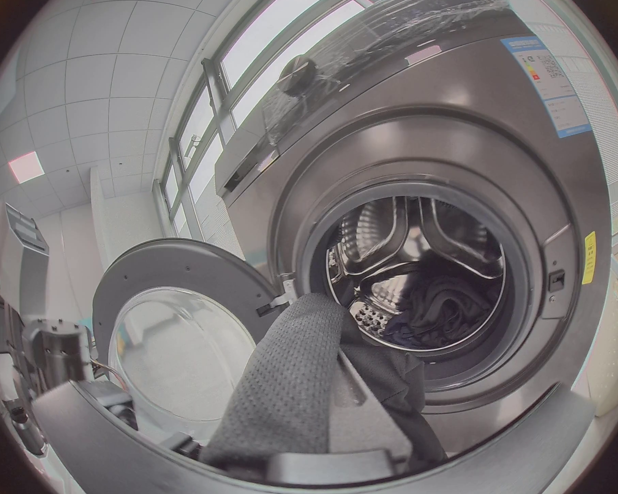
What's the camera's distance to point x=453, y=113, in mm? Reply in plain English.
The z-distance from the camera to point x=453, y=113 is 106mm.
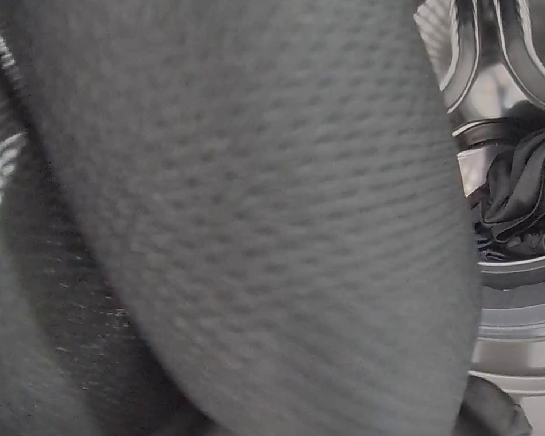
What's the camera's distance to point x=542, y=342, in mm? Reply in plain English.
The z-distance from the camera to point x=542, y=342 is 159mm.
